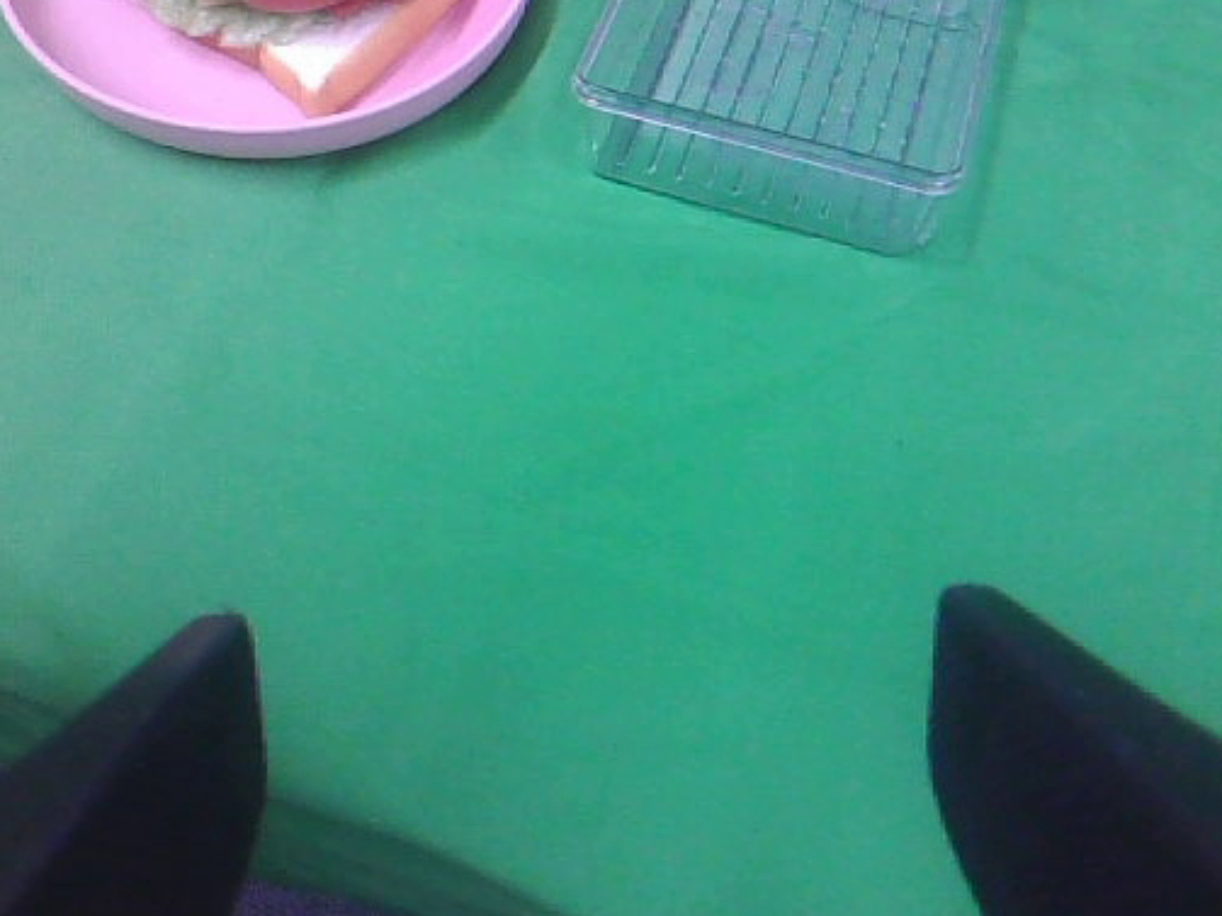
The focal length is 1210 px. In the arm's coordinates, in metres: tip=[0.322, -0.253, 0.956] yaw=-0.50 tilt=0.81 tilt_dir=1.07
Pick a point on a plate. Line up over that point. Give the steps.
Plate: pixel (154, 83)
Going straight down, the gripper lands at: (561, 855)
Gap right in the image ~ -0.152 m
Gap up in the image ~ 0.271 m
Image right, in the arm's axes = (cos(yaw), sin(yaw)) = (cos(-0.50), sin(-0.50)) = (0.878, -0.479)
Image up, in the arm's axes = (-sin(yaw), cos(yaw)) = (0.479, 0.878)
Move = gap right * image right + gap up * image up = -0.152 * (0.878, -0.479) + 0.271 * (0.479, 0.878) = (-0.004, 0.311) m
New position = tip + move = (0.322, -0.253) + (-0.004, 0.311) = (0.318, 0.058) m
Distance to move = sqrt((-0.004)**2 + 0.311**2) = 0.311 m
Lined up before moving (within 0.02 m)? 0.311 >= 0.02, so no
